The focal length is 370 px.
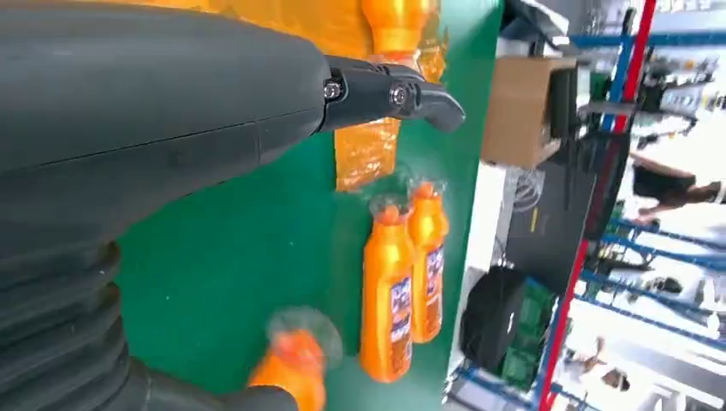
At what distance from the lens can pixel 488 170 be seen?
2.446 feet

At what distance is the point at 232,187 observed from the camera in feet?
1.087

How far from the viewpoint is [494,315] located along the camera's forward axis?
856 mm

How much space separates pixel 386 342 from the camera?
49.9 centimetres

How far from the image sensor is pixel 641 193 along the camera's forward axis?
7.679ft
